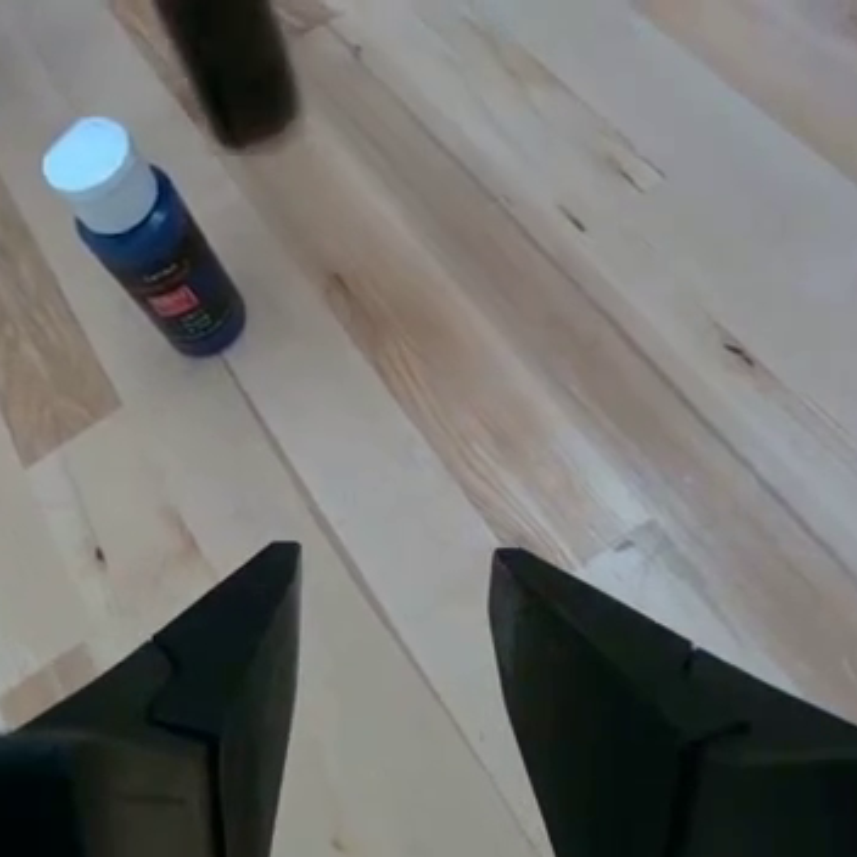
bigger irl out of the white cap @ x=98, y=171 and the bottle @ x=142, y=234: the bottle
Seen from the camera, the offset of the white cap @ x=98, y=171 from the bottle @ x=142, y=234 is 0.8 centimeters left, 1.3 centimeters up and 1.9 centimeters back.
